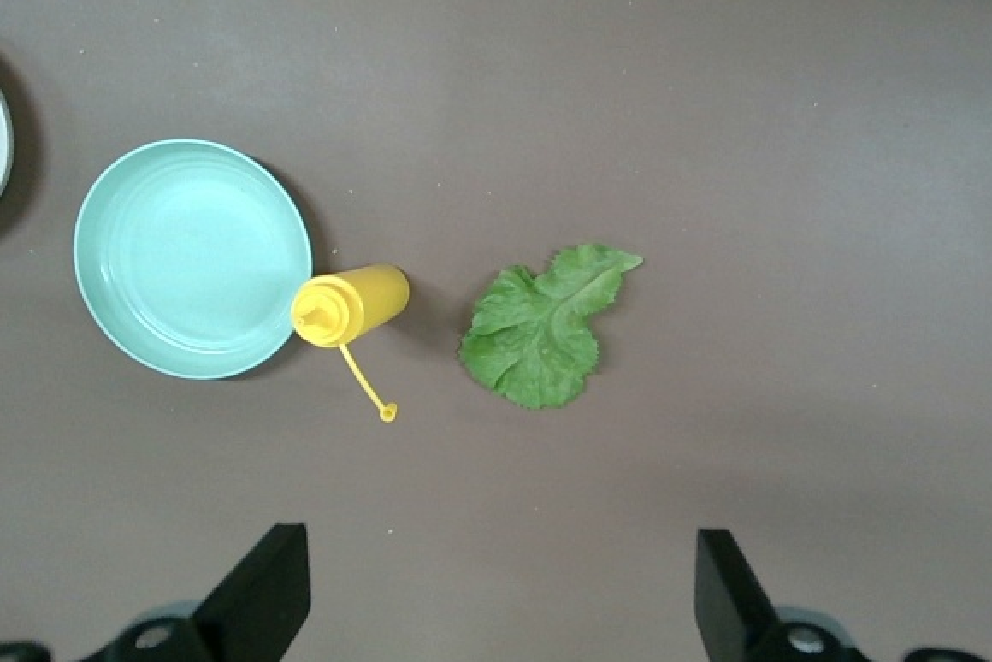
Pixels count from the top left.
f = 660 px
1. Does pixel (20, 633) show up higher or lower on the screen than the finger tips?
lower
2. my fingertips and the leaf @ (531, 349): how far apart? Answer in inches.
15.6
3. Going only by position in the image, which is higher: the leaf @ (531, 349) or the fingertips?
the leaf @ (531, 349)
